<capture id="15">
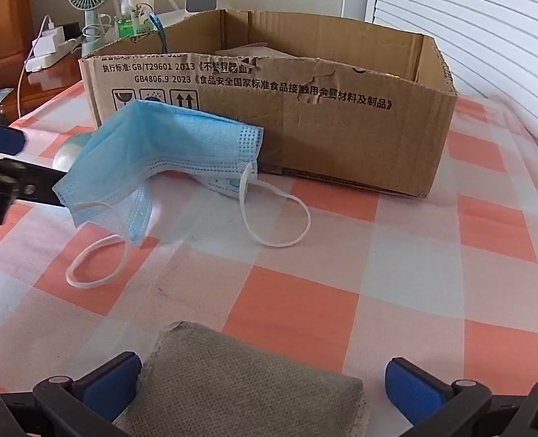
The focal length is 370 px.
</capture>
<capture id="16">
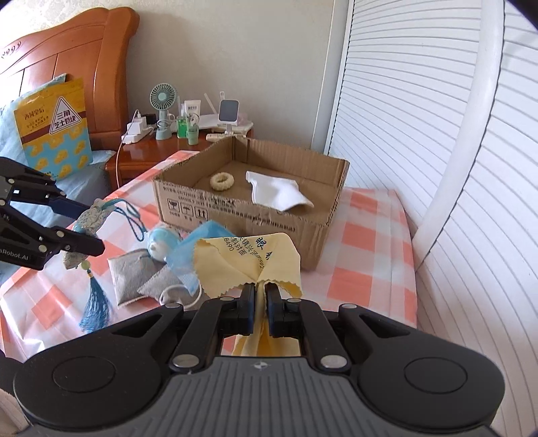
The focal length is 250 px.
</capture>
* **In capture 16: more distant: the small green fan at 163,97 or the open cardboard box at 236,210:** The small green fan.
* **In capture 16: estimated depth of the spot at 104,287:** 0.275 m.
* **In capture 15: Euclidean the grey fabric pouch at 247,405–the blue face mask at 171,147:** 0.164 m.
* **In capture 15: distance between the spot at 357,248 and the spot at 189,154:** 0.114 m.
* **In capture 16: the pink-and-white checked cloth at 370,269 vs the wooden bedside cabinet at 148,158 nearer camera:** The pink-and-white checked cloth.
